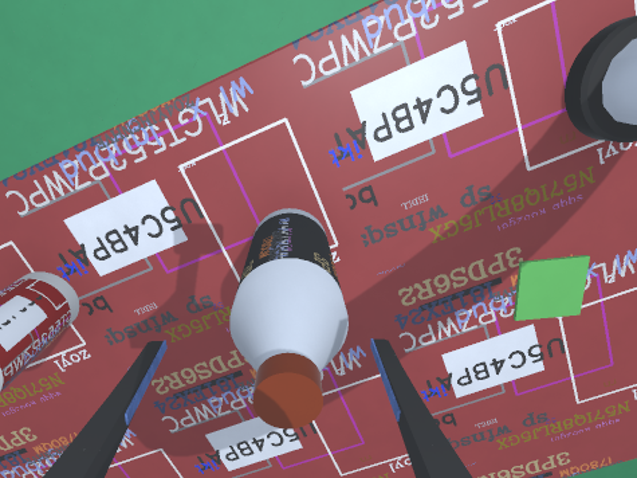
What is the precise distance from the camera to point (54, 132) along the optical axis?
1.017 meters

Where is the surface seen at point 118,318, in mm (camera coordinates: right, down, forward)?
(-195, 78, 347)

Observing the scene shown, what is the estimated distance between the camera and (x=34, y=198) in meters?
0.303

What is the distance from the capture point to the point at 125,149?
295 millimetres

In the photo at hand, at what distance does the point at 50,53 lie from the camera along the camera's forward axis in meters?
0.950

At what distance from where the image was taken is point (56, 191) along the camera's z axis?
0.991 feet

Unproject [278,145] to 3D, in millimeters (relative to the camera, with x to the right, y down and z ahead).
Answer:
(-34, -77, 304)

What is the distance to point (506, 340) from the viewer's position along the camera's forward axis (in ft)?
1.259

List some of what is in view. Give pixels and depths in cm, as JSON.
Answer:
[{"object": "bottle", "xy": [288, 316], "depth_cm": 18.1}, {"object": "tile", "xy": [550, 288], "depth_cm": 36.2}]

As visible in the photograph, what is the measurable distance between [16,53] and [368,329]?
1.198m

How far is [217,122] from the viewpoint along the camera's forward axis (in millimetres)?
294

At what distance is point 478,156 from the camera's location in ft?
1.046

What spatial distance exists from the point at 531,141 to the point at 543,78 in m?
0.048
